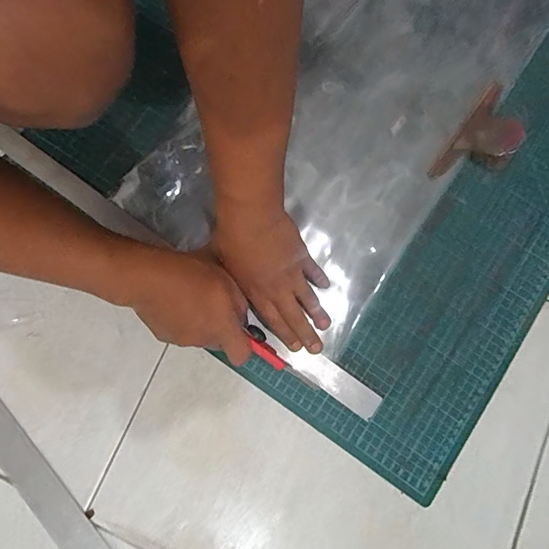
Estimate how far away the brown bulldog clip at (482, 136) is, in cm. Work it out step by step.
Edge pixels: (498, 85), (430, 178)
Actual size ≈ 13.2 cm
Size in pixels = √((498 - 430)² + (178 - 85)²) = 115 px
Focal length ≈ 410 px
Depth = focal length × actual size / size in pixels = 410 × 13.2 / 115 = 47.1 cm
